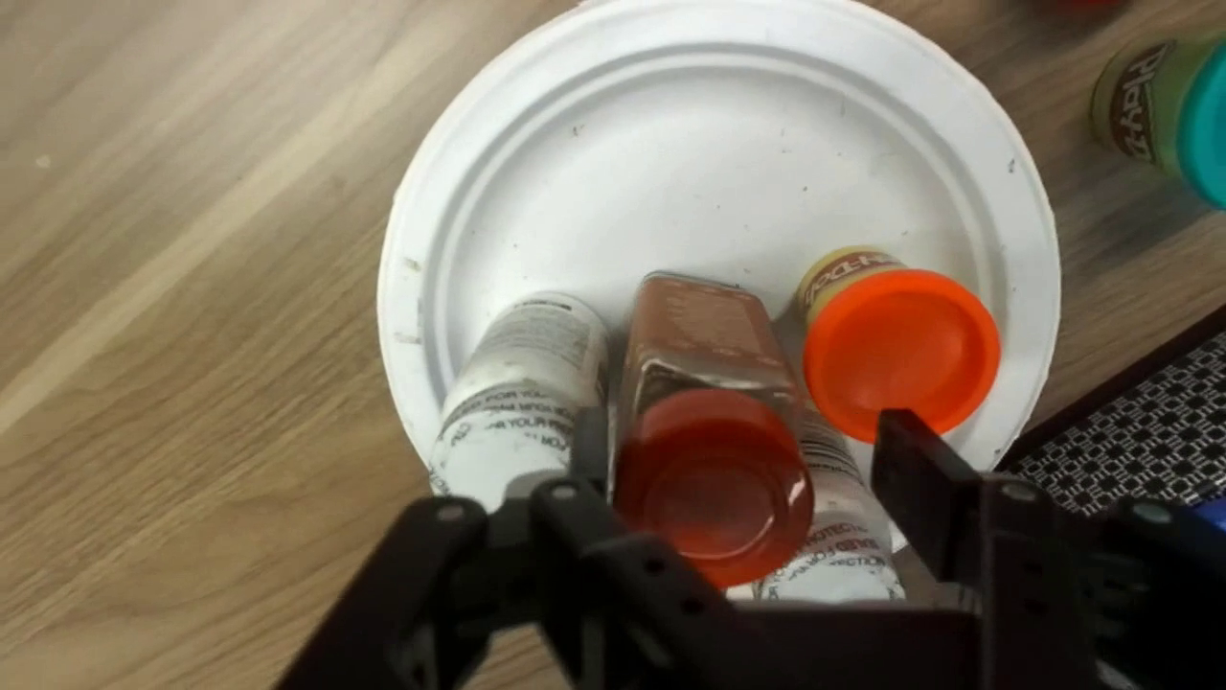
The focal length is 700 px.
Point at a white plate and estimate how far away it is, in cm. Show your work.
Pixel: (700, 137)
Endpoints: (391, 218), (1056, 239)
Size in the image = sqrt((1056 - 391)^2 + (239 - 218)^2) = 665 px
True size: about 20.1 cm
Distance = focal length * true size / size in the image = 700 * 20.1 / 665 = 21.2 cm
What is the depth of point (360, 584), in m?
0.10
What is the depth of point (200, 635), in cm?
32.2
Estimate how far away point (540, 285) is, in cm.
24.5
